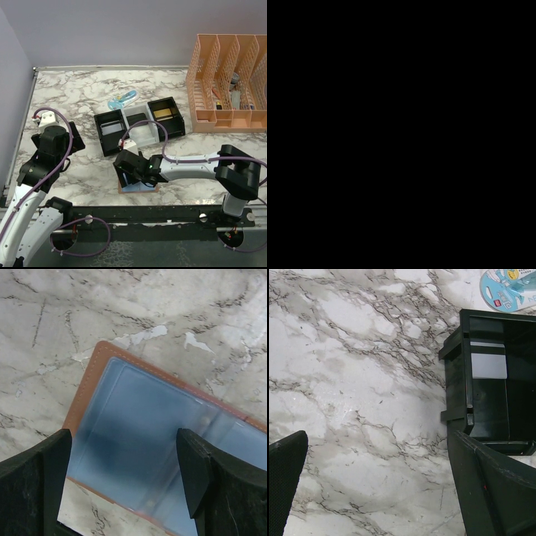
Prompt: How far in the gripper's pointing direction does the silvery grey card @ [488, 360] lie beyond the fingertips?
Response: About 20.2 centimetres.

Prompt: Q: lateral offset of the silvery grey card @ [488, 360] from the end effector's fingertips.
Response: 15.9 centimetres right, roughly.

